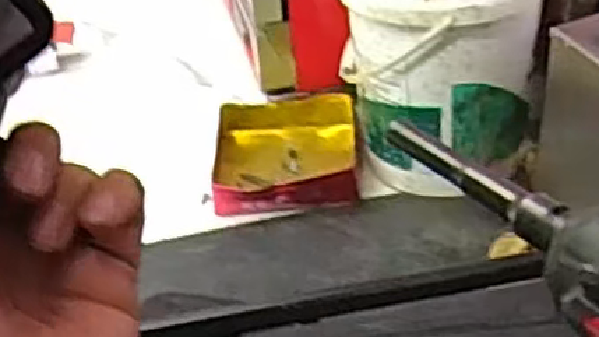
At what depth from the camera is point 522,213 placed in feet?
1.334

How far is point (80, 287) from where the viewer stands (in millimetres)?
314

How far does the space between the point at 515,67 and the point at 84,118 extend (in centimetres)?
79.1

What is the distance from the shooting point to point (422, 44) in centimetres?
126.0

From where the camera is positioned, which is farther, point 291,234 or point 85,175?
point 291,234

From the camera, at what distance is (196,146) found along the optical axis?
1.579 metres

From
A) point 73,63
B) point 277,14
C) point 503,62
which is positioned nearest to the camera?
point 503,62

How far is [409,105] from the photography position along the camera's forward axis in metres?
1.353

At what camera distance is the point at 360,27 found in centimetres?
134.5

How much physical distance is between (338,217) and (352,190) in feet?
0.207

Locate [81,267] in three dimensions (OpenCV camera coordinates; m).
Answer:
(-0.078, 0.035, 0.318)

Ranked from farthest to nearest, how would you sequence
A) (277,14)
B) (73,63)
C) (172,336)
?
(73,63)
(277,14)
(172,336)

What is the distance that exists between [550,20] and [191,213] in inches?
24.43

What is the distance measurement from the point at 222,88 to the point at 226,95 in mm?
28

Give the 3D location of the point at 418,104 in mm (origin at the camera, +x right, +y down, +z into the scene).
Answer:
(174, -93, 1343)

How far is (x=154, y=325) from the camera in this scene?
2.537ft

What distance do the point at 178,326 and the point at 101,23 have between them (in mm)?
1322

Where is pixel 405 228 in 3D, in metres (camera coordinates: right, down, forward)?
(0.159, 0.091, 1.358)

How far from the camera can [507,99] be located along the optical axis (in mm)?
1350

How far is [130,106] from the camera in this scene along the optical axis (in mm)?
1718

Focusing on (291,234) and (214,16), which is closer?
(291,234)

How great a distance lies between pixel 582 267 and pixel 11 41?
22.6 cm

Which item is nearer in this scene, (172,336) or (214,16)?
(172,336)
